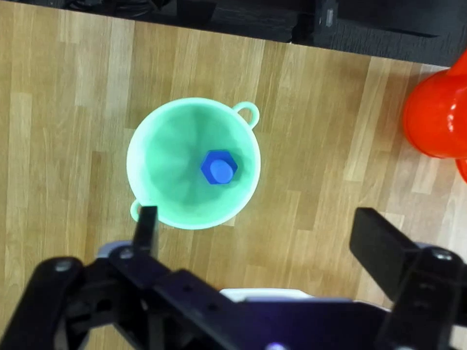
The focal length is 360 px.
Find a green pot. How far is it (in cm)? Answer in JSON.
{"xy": [166, 203], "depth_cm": 46.7}
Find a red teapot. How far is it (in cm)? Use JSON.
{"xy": [438, 117], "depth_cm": 40.3}
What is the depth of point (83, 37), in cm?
43.9
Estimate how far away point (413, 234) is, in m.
0.49
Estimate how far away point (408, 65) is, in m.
0.45
